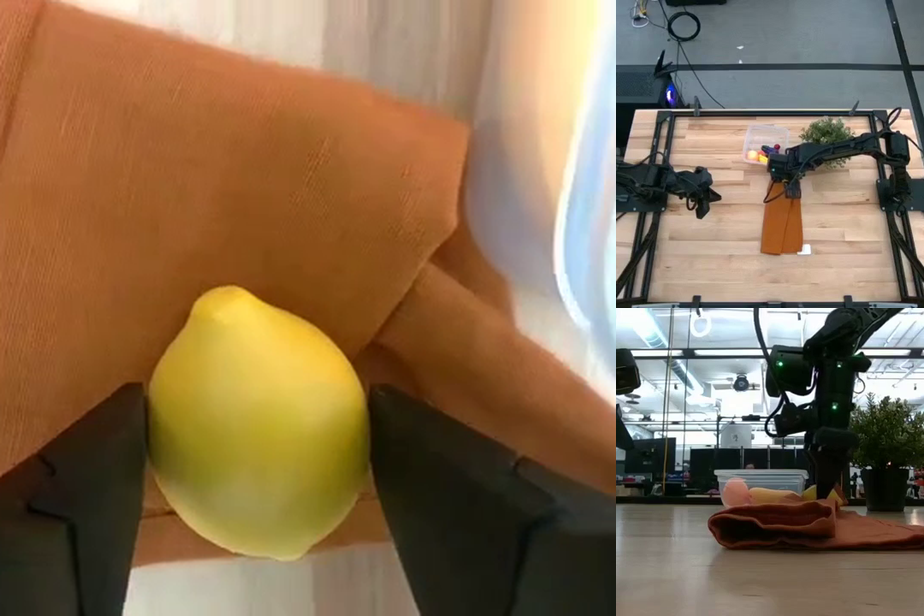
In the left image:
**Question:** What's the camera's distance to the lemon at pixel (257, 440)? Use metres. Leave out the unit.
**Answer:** 0.092

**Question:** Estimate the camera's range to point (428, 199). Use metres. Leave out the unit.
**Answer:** 0.111

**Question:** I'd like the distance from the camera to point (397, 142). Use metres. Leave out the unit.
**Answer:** 0.110

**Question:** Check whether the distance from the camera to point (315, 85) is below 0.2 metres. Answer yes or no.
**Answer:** yes

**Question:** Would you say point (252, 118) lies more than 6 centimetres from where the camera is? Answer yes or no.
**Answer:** yes

